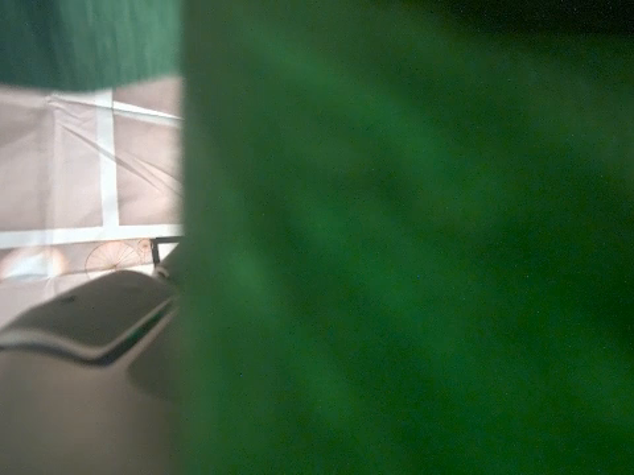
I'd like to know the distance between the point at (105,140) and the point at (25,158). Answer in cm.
about 8.3 centimetres
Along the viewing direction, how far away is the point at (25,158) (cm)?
about 32.5 centimetres
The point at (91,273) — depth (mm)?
about 369 millimetres
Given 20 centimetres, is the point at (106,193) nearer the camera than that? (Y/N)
N
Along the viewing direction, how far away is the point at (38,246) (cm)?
about 33.2 centimetres
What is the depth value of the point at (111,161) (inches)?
about 15.2 inches
